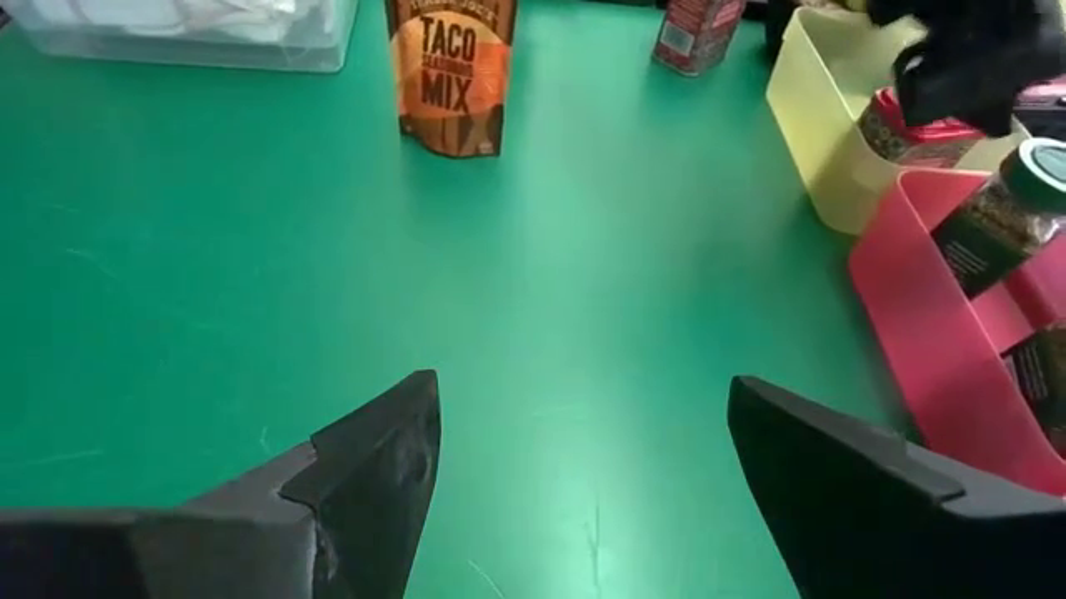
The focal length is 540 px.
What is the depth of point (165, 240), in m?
0.307
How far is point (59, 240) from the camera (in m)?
0.298
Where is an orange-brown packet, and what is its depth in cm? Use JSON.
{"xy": [452, 69], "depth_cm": 32.7}
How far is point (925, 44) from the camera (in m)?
0.225
